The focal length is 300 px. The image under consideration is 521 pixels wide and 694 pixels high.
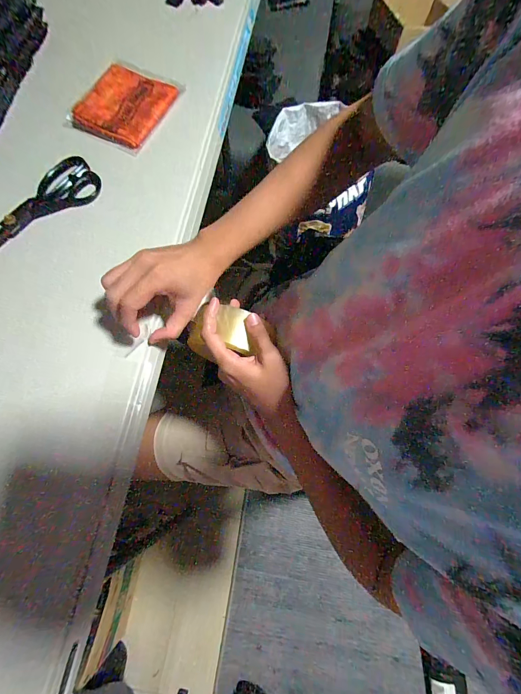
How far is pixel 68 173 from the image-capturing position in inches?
17.84

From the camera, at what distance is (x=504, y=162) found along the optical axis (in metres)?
0.169

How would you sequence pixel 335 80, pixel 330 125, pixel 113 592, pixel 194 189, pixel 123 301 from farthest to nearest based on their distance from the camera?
pixel 335 80
pixel 113 592
pixel 194 189
pixel 330 125
pixel 123 301

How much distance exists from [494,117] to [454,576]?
0.875 ft

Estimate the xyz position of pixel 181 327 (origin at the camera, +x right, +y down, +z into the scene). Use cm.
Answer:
(-9.5, -1.9, 36.4)

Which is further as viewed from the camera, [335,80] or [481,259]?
[335,80]

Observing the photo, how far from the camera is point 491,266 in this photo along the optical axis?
0.167 metres

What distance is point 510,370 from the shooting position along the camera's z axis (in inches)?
6.24

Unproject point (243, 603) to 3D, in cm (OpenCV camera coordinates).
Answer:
(-5.3, 79.1, 83.7)

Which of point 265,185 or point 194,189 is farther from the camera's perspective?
point 194,189

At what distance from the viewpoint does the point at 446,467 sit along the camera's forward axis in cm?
17.6

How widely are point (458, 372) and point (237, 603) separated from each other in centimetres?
103.6

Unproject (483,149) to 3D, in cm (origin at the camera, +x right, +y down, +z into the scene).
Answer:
(12.2, -10.6, 17.7)

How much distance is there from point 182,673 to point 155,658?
97 mm

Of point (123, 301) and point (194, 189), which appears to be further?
point (194, 189)

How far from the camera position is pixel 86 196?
453 mm

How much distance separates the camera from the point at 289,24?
2.700 ft

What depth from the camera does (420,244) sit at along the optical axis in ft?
0.666

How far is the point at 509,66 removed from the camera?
0.178m

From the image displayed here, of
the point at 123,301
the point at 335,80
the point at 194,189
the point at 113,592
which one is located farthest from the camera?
the point at 335,80

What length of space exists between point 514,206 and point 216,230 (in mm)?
297

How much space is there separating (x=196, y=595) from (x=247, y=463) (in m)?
0.860

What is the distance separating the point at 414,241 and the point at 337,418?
147 mm
